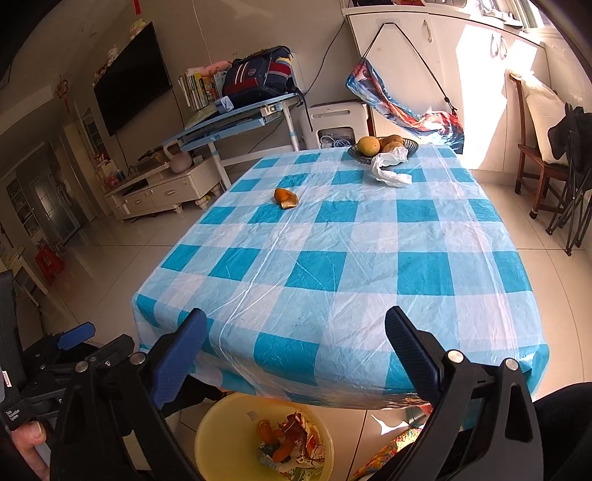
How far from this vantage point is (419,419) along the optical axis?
33.6 cm

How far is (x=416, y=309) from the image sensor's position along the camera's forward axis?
0.165m

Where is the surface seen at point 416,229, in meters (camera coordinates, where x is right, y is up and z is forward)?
(0.140, 0.022, 0.240)

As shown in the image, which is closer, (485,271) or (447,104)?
(485,271)

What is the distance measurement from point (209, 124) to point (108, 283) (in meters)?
1.287

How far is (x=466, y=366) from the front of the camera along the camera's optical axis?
0.180ft

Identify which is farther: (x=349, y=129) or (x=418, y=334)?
(x=349, y=129)

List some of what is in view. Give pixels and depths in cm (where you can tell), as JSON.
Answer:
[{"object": "wooden chair", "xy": [533, 152]}, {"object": "orange peel", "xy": [286, 198], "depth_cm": 35.1}, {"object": "low white cabinet", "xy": [167, 188], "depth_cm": 149.7}, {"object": "fruit bowl", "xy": [383, 145]}, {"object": "folded black chair", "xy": [570, 192]}, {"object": "blue desk", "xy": [237, 122], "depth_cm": 95.3}]

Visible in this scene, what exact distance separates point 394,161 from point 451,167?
0.394 ft

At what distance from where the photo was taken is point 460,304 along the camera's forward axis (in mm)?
152

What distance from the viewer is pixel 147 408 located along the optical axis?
0.042 m

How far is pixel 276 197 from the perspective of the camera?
365 millimetres

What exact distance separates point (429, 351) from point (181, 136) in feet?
4.699

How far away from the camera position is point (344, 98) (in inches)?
43.86

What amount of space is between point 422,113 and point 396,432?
4.092 ft

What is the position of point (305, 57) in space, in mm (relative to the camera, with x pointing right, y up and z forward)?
(57, 1122, 987)

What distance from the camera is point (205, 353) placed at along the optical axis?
0.766 ft

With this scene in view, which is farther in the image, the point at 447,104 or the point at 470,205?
the point at 447,104
